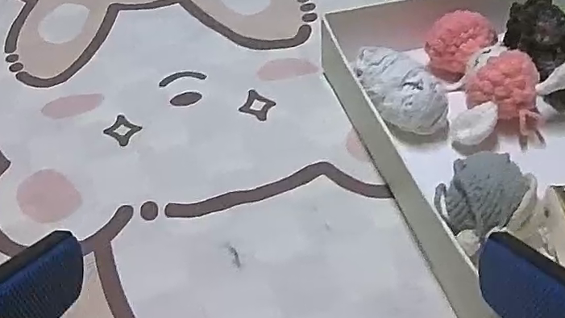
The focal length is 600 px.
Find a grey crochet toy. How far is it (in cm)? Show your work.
Location: (490, 194)
Edge pixels: (446, 220), (521, 170)
Apparent span = sqrt((521 - 446)^2 + (220 - 170)^2) = 90 px
Real span: about 5.1 cm
Depth = focal length * real span / apparent span = 600 * 5.1 / 90 = 34.0 cm
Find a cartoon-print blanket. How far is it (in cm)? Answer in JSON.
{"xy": [110, 73], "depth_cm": 47.6}
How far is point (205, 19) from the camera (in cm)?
53.4
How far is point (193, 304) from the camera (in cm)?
31.6
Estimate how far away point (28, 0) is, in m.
0.559
